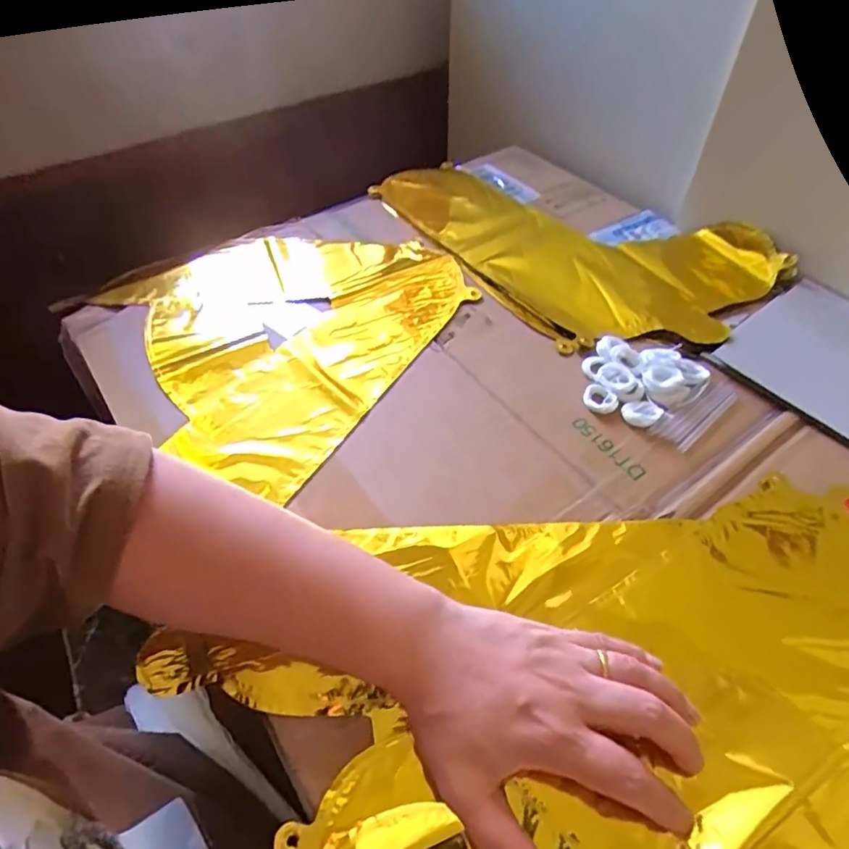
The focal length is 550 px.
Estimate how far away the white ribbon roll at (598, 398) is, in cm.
42.8
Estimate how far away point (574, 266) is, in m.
0.581
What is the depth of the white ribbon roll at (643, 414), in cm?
42.1
